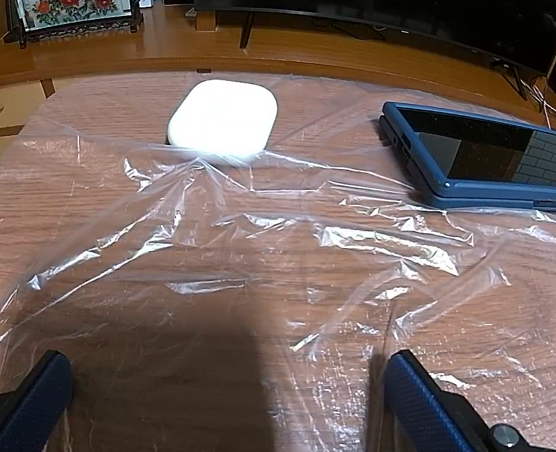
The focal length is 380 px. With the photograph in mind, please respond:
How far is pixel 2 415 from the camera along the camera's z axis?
0.060 m

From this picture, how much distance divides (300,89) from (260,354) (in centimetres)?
15.7

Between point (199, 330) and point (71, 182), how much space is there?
0.296ft

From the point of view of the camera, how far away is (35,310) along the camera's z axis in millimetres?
109

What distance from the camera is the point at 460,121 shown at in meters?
0.189

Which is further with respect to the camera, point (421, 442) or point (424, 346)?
point (424, 346)

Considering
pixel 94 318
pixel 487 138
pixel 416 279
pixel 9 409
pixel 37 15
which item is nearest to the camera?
pixel 9 409

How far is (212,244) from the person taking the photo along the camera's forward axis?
13.5 centimetres

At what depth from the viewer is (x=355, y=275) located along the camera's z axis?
0.134 metres

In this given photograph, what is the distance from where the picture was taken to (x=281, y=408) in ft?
0.334

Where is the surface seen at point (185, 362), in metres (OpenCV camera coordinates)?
(-0.028, 0.042, 0.107)

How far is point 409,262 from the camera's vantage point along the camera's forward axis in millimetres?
141

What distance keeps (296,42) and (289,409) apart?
1.055 metres

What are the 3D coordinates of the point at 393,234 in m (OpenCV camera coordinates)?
(0.047, 0.003, 0.149)

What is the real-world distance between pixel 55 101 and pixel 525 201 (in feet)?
0.887

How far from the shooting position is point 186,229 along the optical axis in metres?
0.137

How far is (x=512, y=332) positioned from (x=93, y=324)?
159mm

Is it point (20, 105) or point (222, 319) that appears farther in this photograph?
point (20, 105)

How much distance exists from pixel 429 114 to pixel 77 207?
0.180 m

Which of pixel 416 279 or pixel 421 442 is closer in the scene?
pixel 421 442

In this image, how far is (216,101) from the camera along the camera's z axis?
167mm

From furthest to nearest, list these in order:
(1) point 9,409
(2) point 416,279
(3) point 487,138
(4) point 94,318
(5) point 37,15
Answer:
(5) point 37,15
(3) point 487,138
(2) point 416,279
(4) point 94,318
(1) point 9,409

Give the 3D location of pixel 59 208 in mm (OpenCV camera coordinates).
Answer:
(-90, -9, 137)
